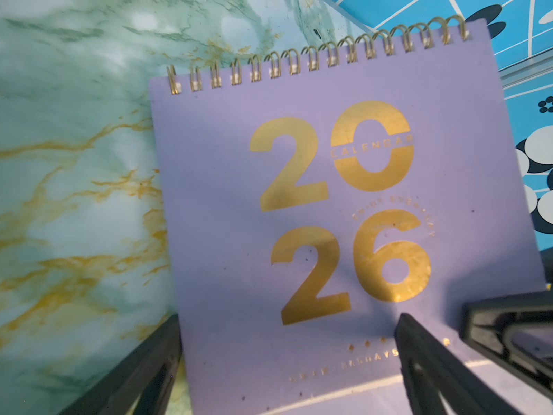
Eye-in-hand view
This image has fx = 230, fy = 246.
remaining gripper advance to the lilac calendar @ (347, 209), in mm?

about 24mm

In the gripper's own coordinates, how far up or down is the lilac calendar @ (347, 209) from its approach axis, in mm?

up 38mm

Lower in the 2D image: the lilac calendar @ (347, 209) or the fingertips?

the fingertips

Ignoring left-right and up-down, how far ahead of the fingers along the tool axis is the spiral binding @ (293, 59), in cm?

about 5.4cm

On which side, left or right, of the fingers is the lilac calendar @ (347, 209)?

right

